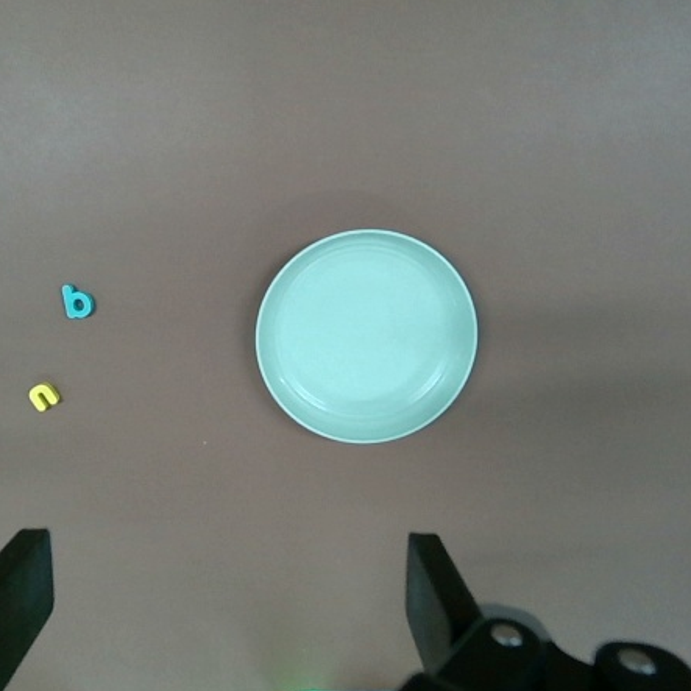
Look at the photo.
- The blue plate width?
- Approx. 19.8cm.
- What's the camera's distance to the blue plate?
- Approx. 55.9cm.
